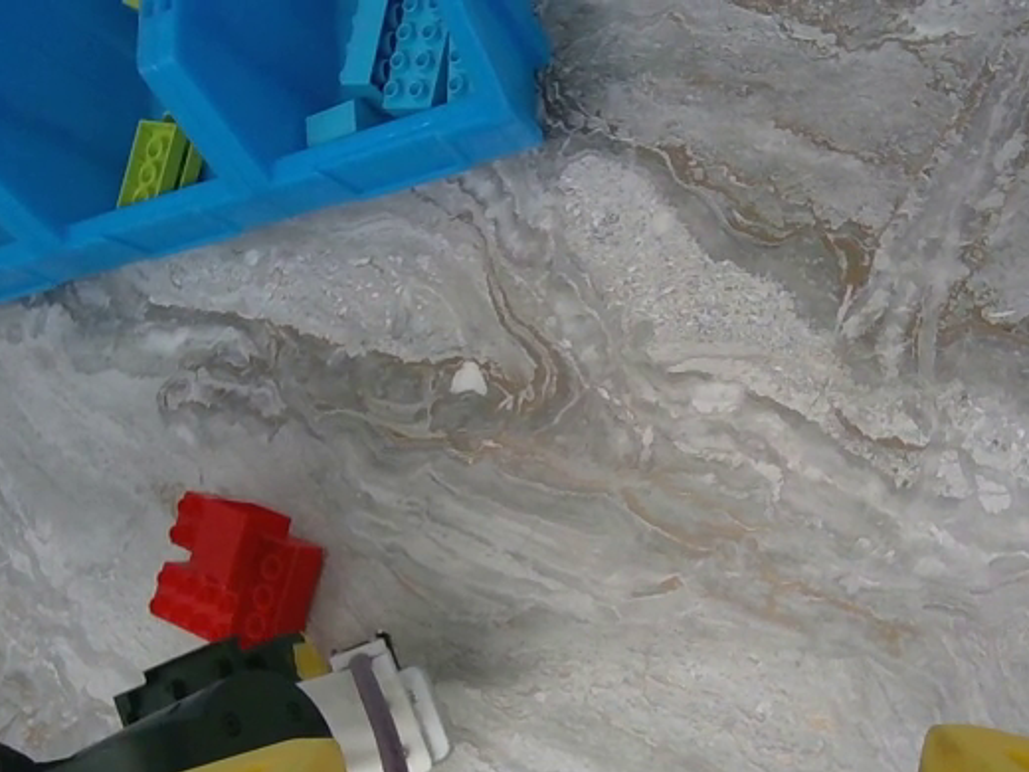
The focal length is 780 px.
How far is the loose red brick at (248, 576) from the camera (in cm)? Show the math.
Physical span ≈ 7.1 cm
Edge pixels: (189, 560), (313, 594)
Span in pixels = √((313 − 189)² + (594 − 560)²) = 129 px
Distance = focal length × physical span ÷ span in pixels = 780 × 7.1 ÷ 129 = 42.9 cm
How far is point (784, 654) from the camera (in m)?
0.335
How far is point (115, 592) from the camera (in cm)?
47.7
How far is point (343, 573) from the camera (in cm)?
42.0
